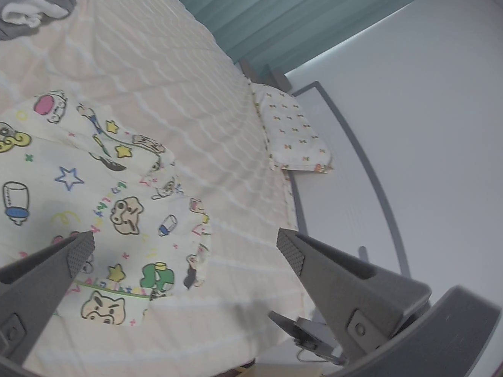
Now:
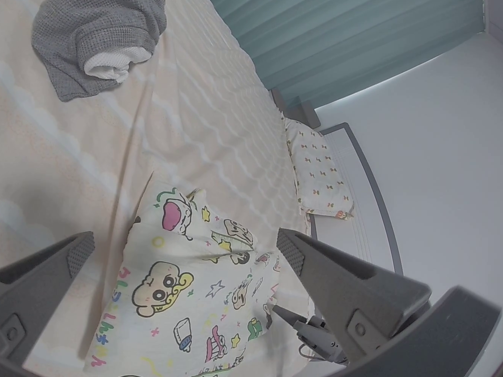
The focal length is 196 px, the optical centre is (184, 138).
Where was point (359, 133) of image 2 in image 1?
[332, 91]
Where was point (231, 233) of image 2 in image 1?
[137, 143]
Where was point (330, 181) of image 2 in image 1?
[303, 136]
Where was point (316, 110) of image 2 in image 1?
[286, 75]
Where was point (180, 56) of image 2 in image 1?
[106, 16]
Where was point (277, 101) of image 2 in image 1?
[245, 70]
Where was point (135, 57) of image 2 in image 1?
[43, 8]
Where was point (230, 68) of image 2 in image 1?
[174, 31]
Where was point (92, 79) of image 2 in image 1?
[9, 25]
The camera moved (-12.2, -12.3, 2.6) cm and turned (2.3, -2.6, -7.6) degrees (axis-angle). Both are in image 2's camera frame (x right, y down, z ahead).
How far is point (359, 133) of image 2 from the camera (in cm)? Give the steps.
In image 1: (332, 91)
Lens distortion: too large to triangulate
Estimated depth ~ 114.1 cm
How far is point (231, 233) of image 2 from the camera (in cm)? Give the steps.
In image 1: (137, 143)
Lens distortion: too large to triangulate
Estimated depth ~ 25.3 cm
